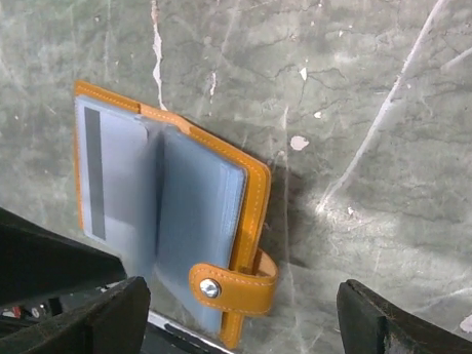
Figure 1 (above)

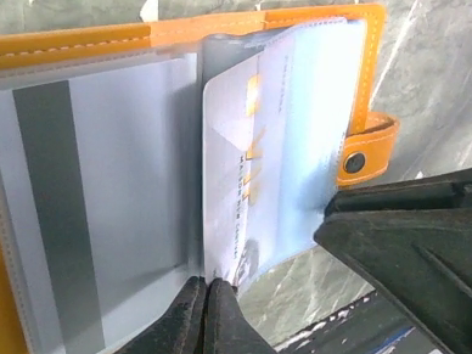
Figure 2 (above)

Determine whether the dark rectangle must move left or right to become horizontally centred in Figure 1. right
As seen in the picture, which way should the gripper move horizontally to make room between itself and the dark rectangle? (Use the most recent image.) right
